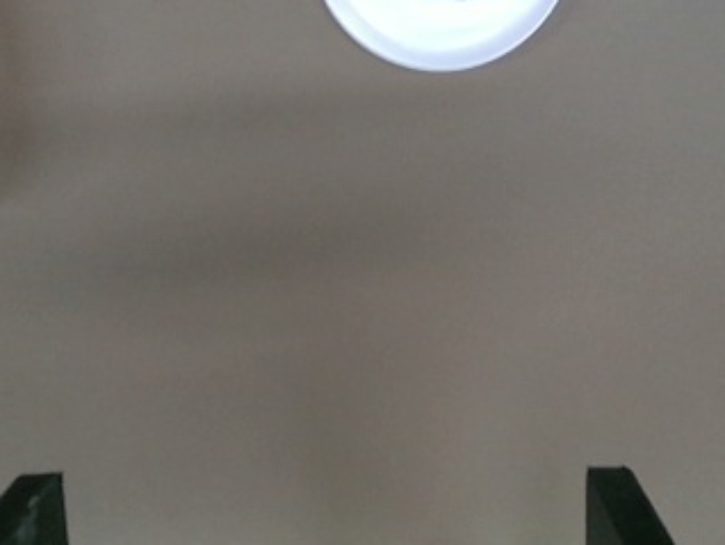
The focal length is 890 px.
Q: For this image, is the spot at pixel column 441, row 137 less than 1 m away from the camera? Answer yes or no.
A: Yes
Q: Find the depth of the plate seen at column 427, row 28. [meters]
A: 0.624 m
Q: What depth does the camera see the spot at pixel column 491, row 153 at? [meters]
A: 0.654 m
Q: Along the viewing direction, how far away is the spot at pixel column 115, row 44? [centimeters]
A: 66.0 cm
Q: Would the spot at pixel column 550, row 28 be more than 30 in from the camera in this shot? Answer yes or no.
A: No
